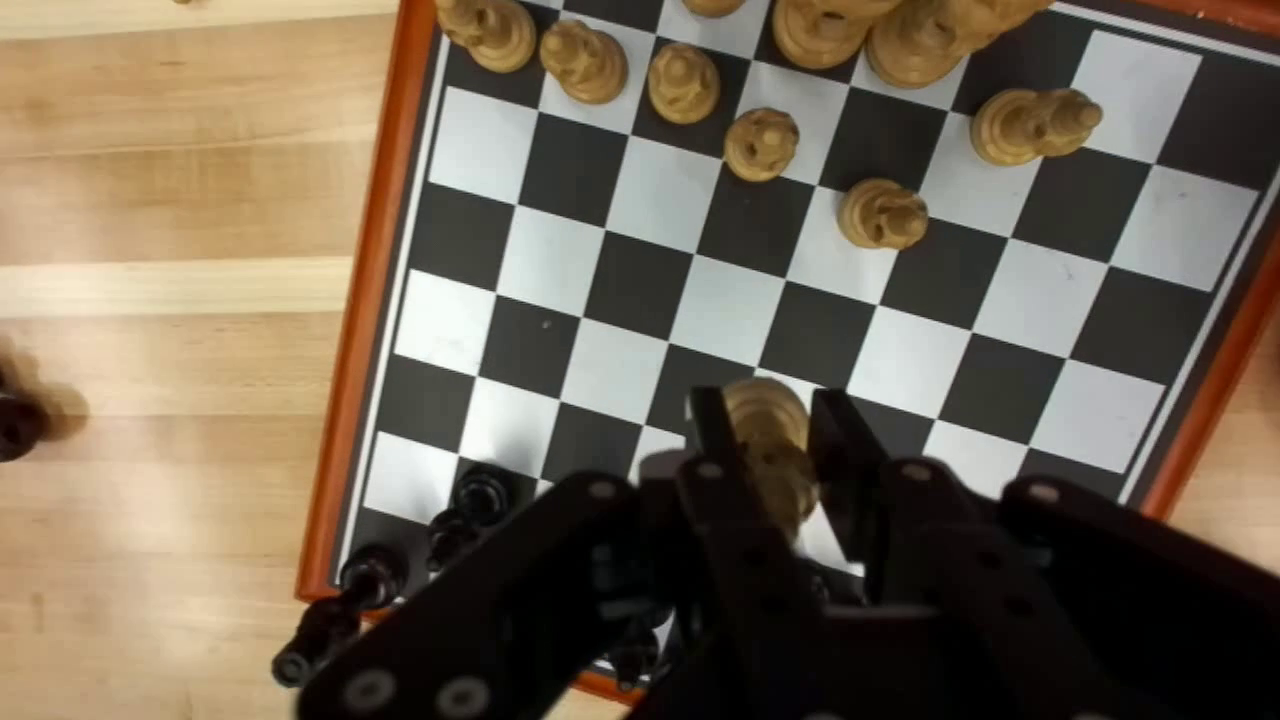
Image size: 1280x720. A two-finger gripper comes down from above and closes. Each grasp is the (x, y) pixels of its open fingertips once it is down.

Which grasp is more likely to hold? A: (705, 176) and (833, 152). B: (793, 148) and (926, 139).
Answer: A

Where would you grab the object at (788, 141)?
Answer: [[753, 233], [777, 49]]

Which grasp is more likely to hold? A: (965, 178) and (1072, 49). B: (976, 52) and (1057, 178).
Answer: A

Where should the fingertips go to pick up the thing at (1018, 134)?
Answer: [[1017, 65], [1030, 187]]

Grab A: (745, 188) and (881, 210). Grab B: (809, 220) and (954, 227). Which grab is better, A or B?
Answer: B

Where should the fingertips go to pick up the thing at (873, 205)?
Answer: [[827, 213], [935, 222]]

